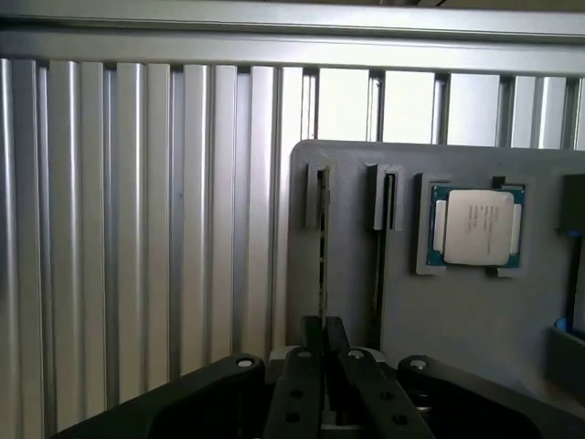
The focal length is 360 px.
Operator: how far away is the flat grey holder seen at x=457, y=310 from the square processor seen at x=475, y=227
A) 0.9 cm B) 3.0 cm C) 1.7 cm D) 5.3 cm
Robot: D)
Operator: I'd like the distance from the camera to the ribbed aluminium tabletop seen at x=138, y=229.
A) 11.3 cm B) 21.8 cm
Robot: B)
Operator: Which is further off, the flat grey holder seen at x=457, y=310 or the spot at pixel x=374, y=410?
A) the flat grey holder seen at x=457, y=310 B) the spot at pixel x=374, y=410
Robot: A)
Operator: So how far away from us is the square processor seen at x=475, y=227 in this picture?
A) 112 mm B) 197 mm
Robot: B)
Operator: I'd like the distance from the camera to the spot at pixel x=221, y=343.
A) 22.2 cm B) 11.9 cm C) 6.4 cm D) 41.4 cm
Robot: A)
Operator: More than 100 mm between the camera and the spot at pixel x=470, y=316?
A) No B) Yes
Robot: B)
